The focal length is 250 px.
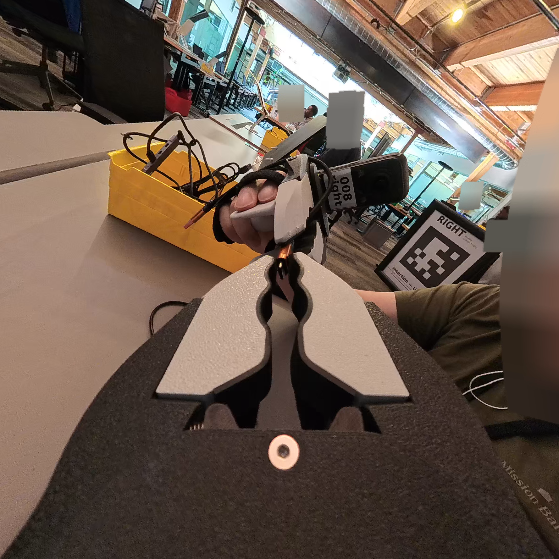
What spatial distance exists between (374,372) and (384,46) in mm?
6310

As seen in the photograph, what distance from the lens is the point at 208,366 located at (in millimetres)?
71

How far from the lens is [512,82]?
14.416 feet

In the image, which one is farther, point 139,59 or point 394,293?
point 139,59

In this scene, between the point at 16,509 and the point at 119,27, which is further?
the point at 119,27

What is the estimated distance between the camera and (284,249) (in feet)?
0.482

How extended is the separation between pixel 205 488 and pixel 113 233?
45.2 centimetres

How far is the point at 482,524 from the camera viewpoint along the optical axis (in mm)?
41

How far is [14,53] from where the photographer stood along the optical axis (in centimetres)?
260.2

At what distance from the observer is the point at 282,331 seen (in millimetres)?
440

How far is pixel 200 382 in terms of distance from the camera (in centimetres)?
6.7

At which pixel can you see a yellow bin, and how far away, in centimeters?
(154,202), 41.0 centimeters

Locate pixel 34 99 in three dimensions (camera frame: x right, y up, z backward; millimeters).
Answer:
(-1977, 1457, -2093)

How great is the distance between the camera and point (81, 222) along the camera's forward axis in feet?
1.275

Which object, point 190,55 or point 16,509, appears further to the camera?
point 190,55

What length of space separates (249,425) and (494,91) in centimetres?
722.5

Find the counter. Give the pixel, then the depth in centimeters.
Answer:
(50, 267), 31.0 centimeters

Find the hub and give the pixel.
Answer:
[280,268]

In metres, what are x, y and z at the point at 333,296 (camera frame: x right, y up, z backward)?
(0.021, -0.007, -0.097)

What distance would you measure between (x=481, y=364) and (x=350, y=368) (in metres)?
0.390
